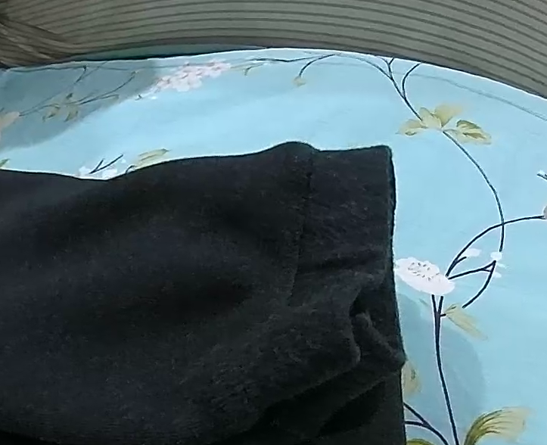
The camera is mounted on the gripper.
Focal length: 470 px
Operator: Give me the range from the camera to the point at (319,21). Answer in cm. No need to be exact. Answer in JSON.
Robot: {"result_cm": 42}
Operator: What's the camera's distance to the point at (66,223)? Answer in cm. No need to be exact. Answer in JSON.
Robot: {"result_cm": 16}
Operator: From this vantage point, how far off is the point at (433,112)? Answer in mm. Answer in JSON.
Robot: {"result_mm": 342}
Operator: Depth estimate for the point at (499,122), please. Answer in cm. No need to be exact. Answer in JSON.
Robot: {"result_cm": 33}
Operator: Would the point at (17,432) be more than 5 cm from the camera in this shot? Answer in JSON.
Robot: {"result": true}
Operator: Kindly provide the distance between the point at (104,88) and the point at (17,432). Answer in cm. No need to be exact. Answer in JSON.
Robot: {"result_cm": 39}
